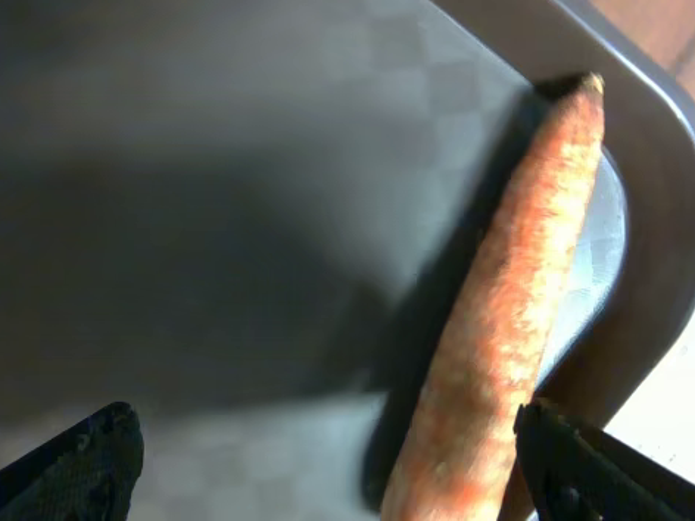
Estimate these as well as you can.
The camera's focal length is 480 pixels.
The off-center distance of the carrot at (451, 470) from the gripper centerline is 1.2 in to the right.
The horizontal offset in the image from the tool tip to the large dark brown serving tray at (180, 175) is 1.4 in to the left.
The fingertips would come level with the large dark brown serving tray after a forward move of 1.7 in.
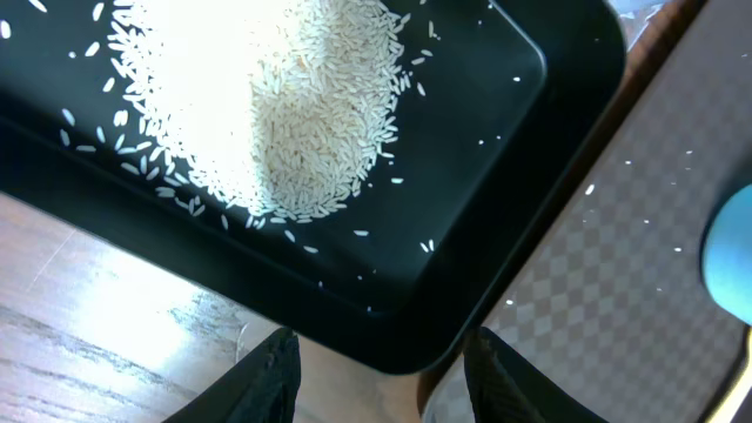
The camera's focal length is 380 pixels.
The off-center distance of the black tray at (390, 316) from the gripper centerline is 0.3 in to the right.
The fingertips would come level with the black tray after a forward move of 3.5 in.
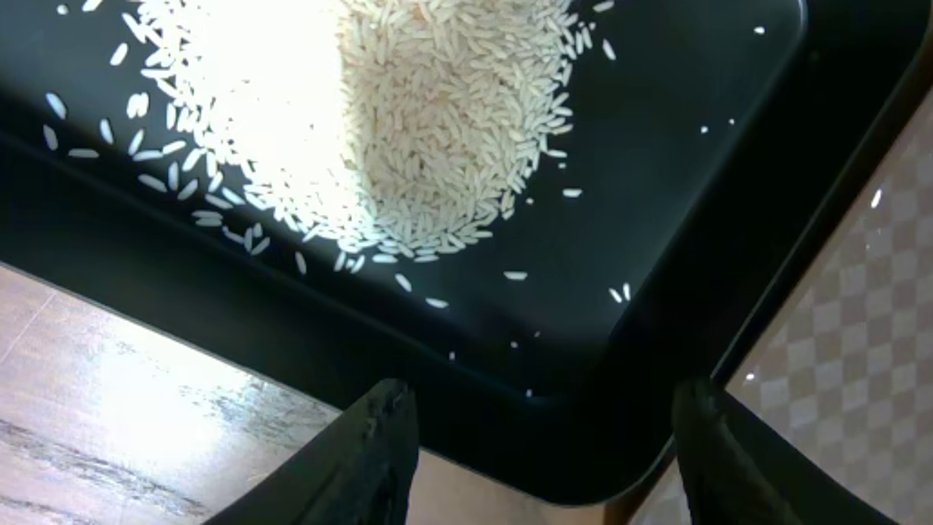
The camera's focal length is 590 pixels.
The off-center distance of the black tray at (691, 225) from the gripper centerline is 2.1 in to the right.
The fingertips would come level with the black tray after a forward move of 4.2 in.
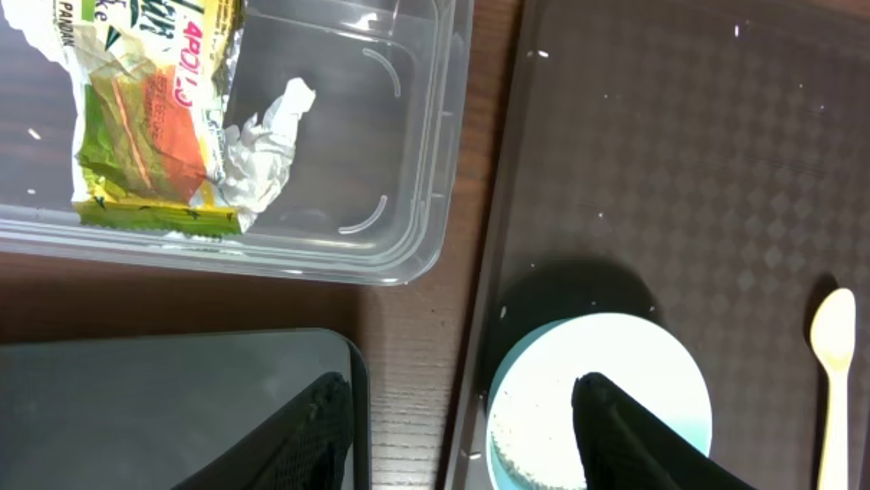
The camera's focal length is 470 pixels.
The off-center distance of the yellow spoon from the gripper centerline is 9.6 in to the right.
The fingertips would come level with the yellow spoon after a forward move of 6.9 in.
